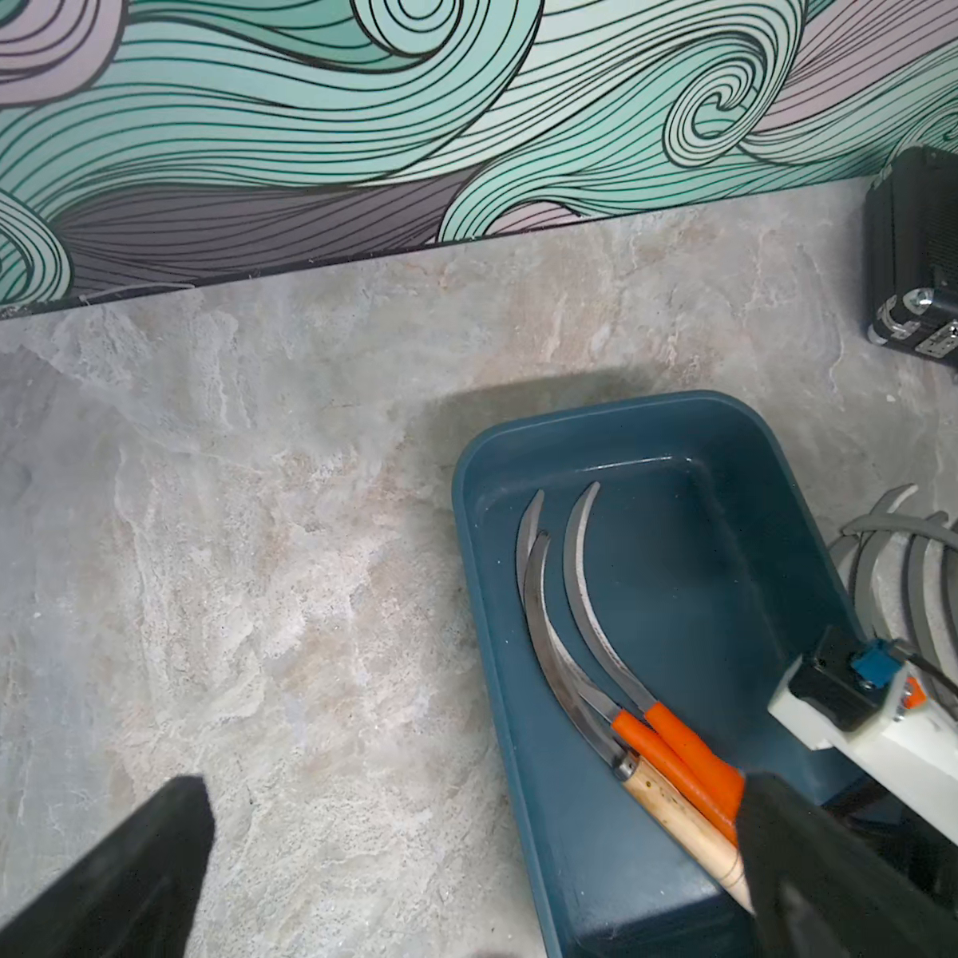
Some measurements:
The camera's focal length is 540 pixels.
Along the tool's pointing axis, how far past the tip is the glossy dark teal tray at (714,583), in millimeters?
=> Approximately 279 millimeters.
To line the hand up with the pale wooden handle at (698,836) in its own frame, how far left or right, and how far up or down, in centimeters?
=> In gripper coordinates, pointing the fingers straight at the pale wooden handle at (698,836) calls for a shift of 14.5 centimeters right and 25.8 centimeters down.
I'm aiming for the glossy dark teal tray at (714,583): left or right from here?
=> Right, as far as I can tell.
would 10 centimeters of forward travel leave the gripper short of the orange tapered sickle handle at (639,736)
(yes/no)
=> Yes.
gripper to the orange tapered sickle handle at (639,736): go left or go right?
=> Going by the photo, right.
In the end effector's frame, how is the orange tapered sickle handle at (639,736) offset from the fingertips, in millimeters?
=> Go 113 millimeters right, 223 millimeters down and 194 millimeters forward.
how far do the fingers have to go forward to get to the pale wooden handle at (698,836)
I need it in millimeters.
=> Approx. 151 millimeters.
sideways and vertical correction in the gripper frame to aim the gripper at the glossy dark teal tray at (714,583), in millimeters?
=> The in-plane displacement from the gripper axis to the glossy dark teal tray at (714,583) amounts to 187 millimeters right and 165 millimeters down.
